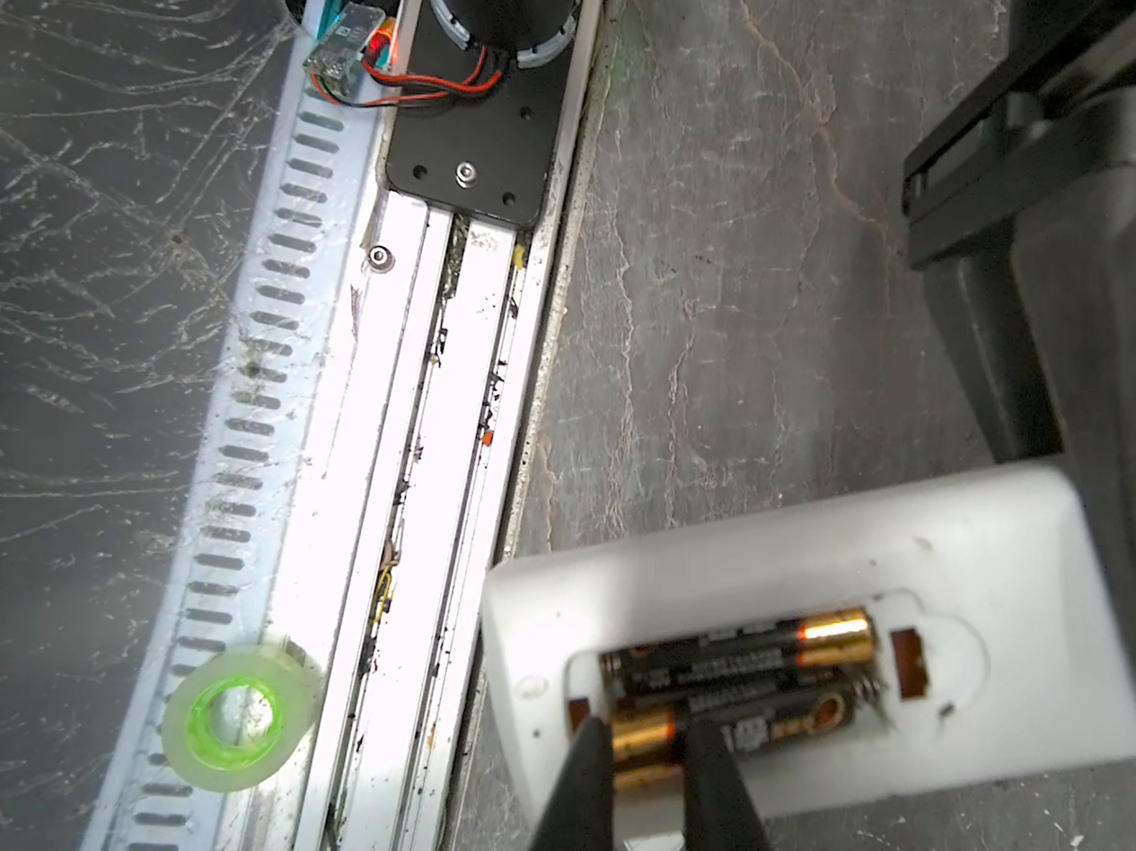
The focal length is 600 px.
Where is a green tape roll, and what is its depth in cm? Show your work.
Location: (243, 709)
Edge pixels: (185, 679), (290, 754)
Size in pixels = sqrt((290 - 185)^2 + (754 - 679)^2) = 129 px
Real size: about 5.0 cm
Distance from the camera = focal length * real size / size in pixels = 600 * 5.0 / 129 = 23.3 cm
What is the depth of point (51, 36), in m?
0.245
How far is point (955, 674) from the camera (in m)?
0.095
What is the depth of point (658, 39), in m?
0.319
